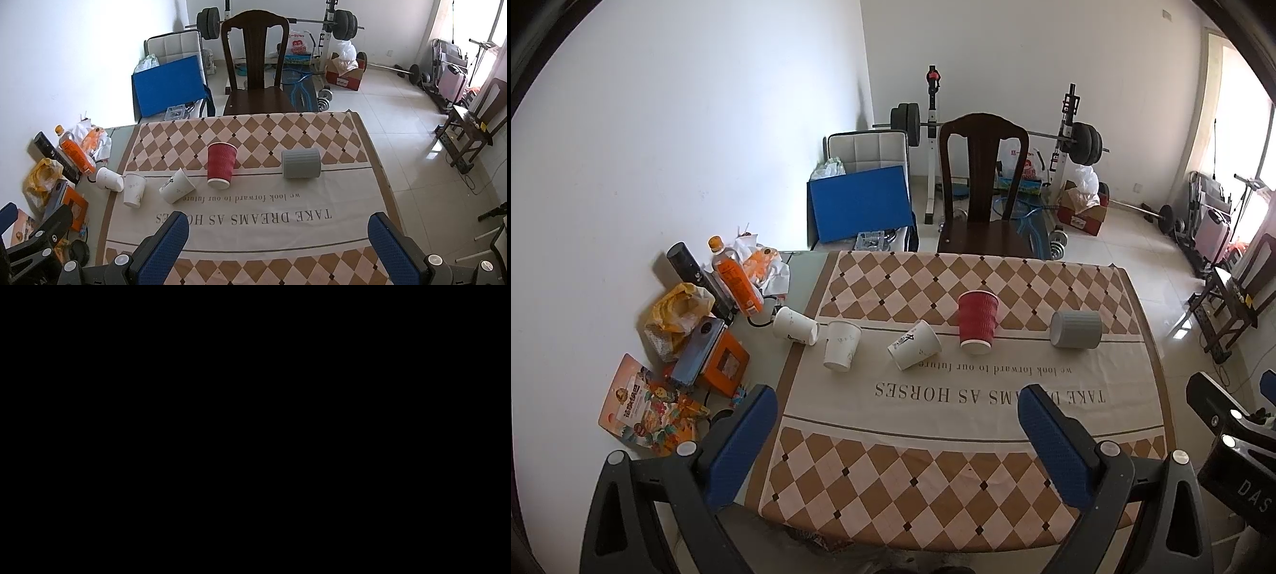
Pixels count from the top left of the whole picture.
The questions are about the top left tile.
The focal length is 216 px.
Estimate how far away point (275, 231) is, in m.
0.527
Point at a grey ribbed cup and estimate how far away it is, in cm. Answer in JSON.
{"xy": [301, 163], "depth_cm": 57.5}
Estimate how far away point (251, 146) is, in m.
0.701
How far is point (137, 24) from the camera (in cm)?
99.3
